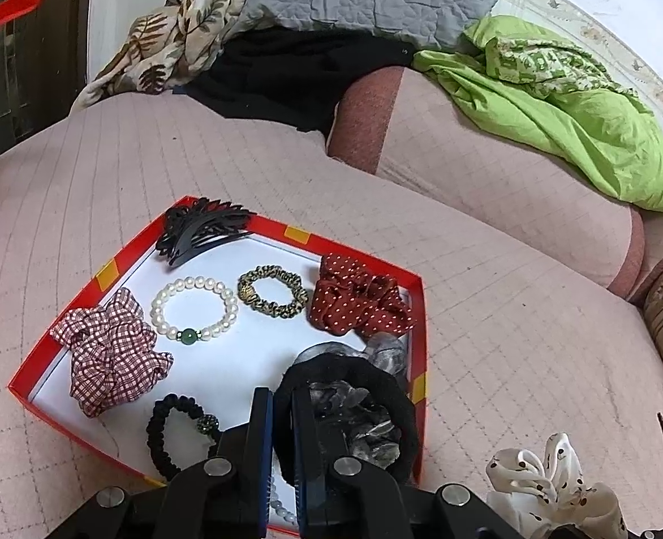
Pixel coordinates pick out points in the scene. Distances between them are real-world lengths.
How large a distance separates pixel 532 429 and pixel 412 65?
0.724m

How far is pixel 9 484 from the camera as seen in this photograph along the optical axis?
0.112 meters

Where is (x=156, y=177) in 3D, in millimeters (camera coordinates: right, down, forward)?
(-228, -129, 412)

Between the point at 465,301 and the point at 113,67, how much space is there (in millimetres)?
844

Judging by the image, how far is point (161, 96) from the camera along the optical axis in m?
0.632

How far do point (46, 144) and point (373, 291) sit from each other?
601 millimetres

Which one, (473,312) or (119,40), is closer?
(473,312)

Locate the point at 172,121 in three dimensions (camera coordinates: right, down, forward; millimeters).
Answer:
(-280, -281, 551)

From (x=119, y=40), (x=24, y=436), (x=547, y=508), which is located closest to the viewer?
(x=547, y=508)

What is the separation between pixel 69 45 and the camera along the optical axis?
669 mm

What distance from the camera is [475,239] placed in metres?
0.535

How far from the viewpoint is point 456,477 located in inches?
8.71

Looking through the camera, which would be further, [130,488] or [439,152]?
[439,152]

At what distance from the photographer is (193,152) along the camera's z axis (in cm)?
48.7

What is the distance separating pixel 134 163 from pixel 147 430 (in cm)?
39.7

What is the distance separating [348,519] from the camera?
6.0 centimetres

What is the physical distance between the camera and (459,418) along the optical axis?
268 millimetres

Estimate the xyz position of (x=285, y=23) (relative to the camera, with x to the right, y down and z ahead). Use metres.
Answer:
(-0.076, -0.535, 0.611)

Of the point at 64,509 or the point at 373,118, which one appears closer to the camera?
the point at 64,509

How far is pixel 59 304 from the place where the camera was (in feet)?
0.740

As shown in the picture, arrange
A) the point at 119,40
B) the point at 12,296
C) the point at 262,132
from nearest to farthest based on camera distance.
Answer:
the point at 12,296 < the point at 262,132 < the point at 119,40

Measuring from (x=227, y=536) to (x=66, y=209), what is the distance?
1.354ft

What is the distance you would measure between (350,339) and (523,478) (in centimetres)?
18.8
